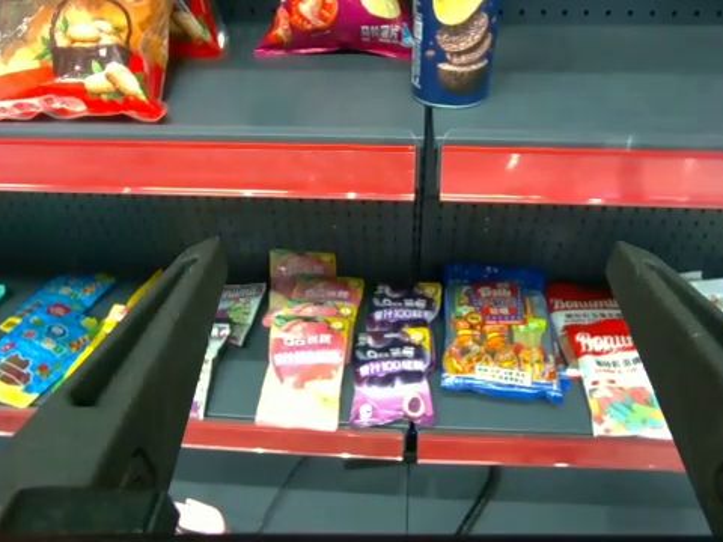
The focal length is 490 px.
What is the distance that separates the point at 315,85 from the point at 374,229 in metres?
0.364

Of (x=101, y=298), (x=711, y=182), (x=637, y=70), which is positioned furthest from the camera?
(x=101, y=298)

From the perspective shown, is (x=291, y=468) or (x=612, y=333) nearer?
(x=612, y=333)

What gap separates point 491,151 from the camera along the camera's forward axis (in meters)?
0.355

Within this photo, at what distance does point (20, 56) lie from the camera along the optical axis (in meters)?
0.416

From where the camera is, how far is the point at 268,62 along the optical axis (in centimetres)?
50.8

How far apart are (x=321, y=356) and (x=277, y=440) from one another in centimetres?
12.4

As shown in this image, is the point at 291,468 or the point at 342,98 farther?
the point at 291,468

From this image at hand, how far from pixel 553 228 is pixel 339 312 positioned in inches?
14.14

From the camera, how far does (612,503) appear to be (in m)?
0.952

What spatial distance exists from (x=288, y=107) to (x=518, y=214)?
46.1 centimetres

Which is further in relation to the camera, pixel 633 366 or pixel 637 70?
pixel 633 366

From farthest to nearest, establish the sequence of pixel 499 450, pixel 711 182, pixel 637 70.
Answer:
pixel 499 450
pixel 637 70
pixel 711 182

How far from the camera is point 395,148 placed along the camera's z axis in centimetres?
36.5

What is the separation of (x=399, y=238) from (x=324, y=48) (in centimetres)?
35.4

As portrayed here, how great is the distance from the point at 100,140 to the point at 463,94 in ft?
0.947

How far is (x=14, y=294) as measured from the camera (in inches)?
35.54

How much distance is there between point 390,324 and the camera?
29.33 inches

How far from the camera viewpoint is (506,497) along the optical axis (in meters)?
0.956

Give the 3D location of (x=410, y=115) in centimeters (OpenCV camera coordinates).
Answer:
(4.0, -12.5, 39.9)

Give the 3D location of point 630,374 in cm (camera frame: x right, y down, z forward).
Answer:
(36.3, 13.9, 64.7)

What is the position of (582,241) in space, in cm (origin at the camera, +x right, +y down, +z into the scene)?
(35.4, -4.7, 77.8)

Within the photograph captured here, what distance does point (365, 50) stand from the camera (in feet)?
1.646
